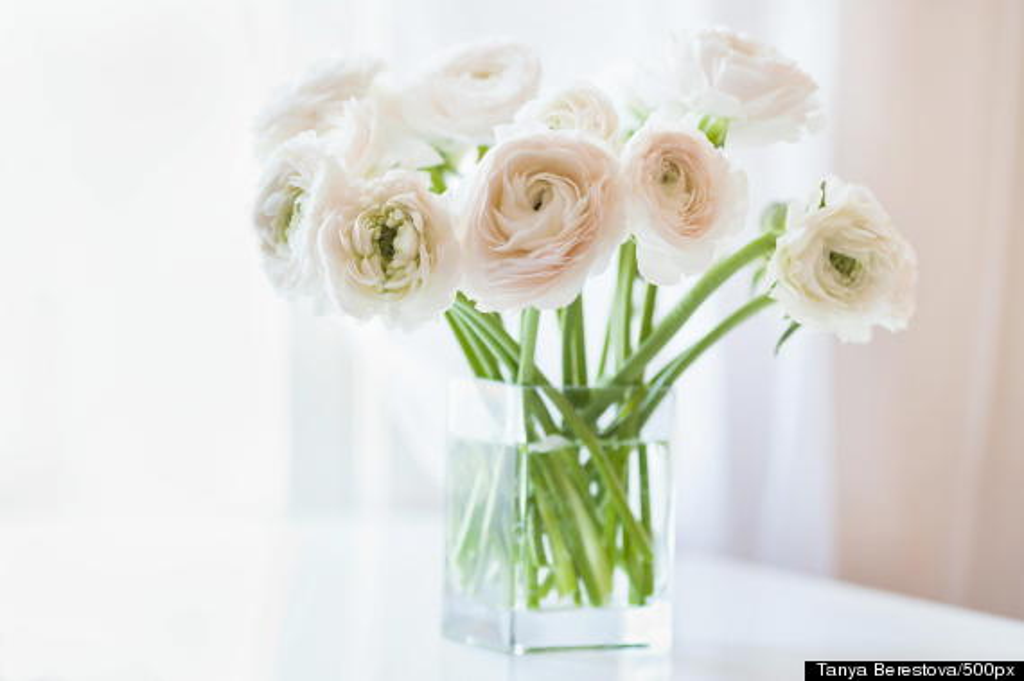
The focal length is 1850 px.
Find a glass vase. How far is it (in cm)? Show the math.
Pixel: (559, 516)
Endpoints: (556, 390), (563, 645)
Size in the image = √((563 − 556)² + (645 − 390)²) = 255 px
Real size ≈ 11.6 cm
Distance from the camera = focal length × real size ÷ size in the image = 1850 × 11.6 ÷ 255 = 84.2 cm
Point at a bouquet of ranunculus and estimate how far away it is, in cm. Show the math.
Pixel: (536, 241)
Endpoints: (266, 166), (897, 327)
Size in the image = √((897 − 266)² + (327 − 166)²) = 651 px
Real size ≈ 27.8 cm
Distance from the camera = focal length × real size ÷ size in the image = 1850 × 27.8 ÷ 651 = 79.0 cm
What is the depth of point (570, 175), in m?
0.741
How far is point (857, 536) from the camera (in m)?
1.103
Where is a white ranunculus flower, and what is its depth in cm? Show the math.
Pixel: (539, 220)
Endpoints: (489, 308), (586, 137)
Size in the image = √((586 − 489)² + (308 − 137)²) = 197 px
Real size ≈ 7.8 cm
Distance from the camera = focal length × real size ÷ size in the image = 1850 × 7.8 ÷ 197 = 73.2 cm
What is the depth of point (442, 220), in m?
0.741
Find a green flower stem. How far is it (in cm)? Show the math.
Pixel: (572, 424)
Endpoints: (466, 300), (649, 550)
Size in the image = √((649 − 466)² + (550 − 300)²) = 310 px
Real size ≈ 13.8 cm
Distance from the camera = focal length × real size ÷ size in the image = 1850 × 13.8 ÷ 310 = 82.4 cm
